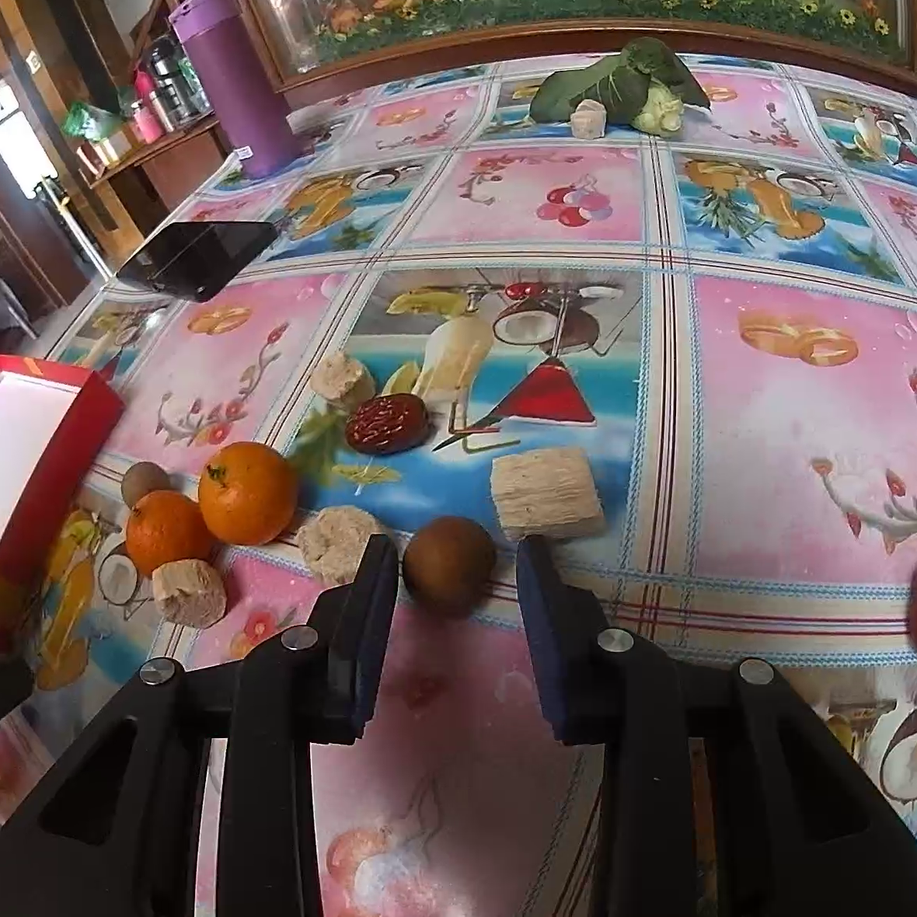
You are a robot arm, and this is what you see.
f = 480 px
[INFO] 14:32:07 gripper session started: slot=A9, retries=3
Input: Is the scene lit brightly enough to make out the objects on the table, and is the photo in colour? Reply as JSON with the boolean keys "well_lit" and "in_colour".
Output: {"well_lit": true, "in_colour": true}
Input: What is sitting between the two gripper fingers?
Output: A round brown object
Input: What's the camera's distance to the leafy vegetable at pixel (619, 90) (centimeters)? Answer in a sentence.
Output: Relative to the camera, the leafy vegetable at pixel (619, 90) sits at a depth of 26.4 centimeters.
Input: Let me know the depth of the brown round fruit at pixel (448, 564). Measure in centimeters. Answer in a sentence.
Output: Measured from the camera, the brown round fruit at pixel (448, 564) is 11.3 centimeters away.
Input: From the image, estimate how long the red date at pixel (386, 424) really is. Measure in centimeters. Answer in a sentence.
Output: In the real world, the longest dimension of the red date at pixel (386, 424) is about 3.0 centimeters.
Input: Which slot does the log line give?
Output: The log line gives slot A9.
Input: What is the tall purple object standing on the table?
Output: A bottle or flask
